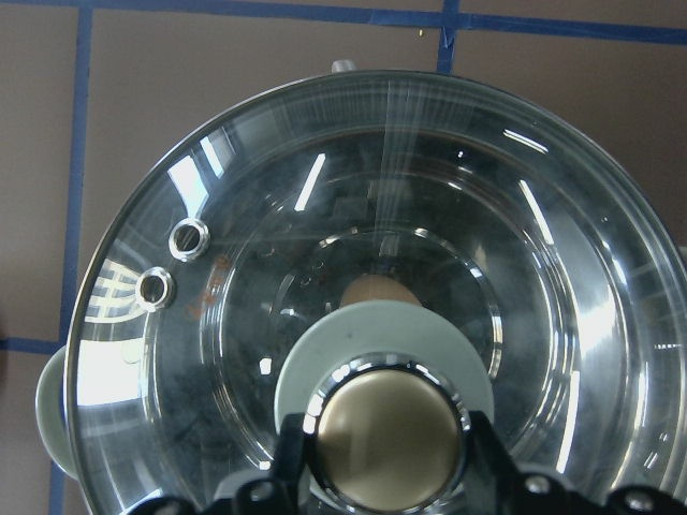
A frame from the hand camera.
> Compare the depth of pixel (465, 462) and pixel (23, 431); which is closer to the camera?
Pixel (465, 462).
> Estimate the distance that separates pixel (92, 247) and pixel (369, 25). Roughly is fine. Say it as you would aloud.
Twenty-four centimetres.
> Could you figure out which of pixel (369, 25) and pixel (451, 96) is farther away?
Pixel (369, 25).
